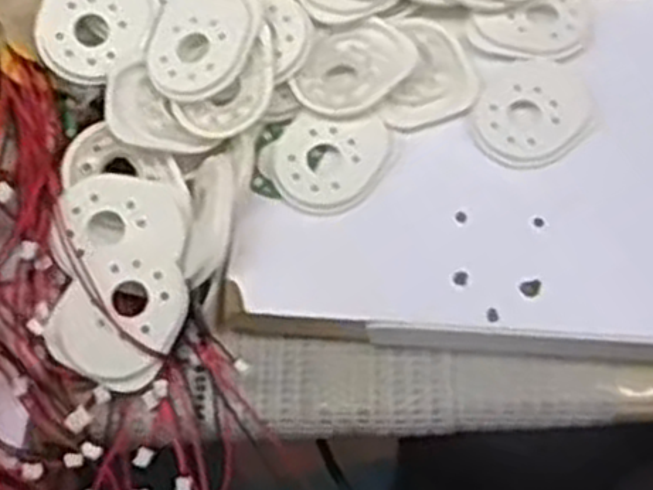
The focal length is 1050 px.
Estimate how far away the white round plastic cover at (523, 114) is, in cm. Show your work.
Opposite edges: (469, 115), (592, 114)
True span ~ 5.6 cm
Apparent span = sqrt((592 - 469)**2 + (115 - 114)**2) = 123 px
Distance from the camera = focal length * true span / apparent span = 1050 * 5.6 / 123 = 47.8 cm
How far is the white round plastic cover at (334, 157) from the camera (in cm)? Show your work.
Opposite edges: (258, 163), (388, 163)
True span ~ 5.8 cm
Apparent span = 388 - 258 = 130 px
Distance from the camera = focal length * true span / apparent span = 1050 * 5.8 / 130 = 46.8 cm
